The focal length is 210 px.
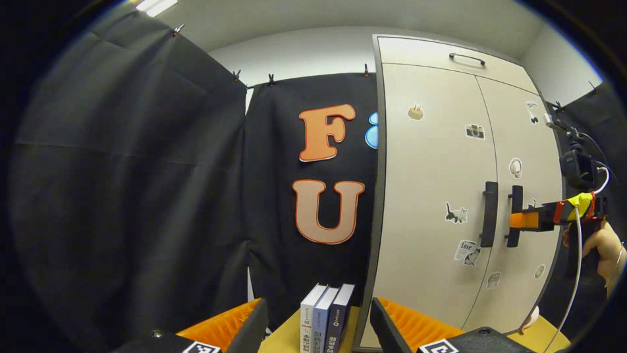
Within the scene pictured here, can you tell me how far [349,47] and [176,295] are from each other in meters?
1.71

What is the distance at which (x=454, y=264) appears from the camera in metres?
0.33

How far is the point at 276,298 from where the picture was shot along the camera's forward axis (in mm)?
969

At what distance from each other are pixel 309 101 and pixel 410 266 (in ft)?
3.23

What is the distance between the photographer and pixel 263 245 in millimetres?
993

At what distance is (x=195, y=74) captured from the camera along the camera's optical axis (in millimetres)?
666

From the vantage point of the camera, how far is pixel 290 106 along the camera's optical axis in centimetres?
108.4

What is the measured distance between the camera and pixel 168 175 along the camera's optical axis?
0.59 m

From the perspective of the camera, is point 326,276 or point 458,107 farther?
point 326,276

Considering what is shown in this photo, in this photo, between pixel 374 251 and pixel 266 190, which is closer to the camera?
pixel 374 251

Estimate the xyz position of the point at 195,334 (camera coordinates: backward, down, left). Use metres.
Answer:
(-0.068, 0.092, 0.066)

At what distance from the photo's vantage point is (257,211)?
1.01m

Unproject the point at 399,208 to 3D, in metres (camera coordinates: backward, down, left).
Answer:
(-0.383, 0.068, -0.168)

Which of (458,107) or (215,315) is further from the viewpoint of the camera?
(215,315)

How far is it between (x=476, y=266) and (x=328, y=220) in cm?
68.4

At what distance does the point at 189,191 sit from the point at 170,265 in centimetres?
30.8

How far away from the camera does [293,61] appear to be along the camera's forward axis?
1193mm

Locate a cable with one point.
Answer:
[579,257]

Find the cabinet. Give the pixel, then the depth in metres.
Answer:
(427, 176), 0.377 metres
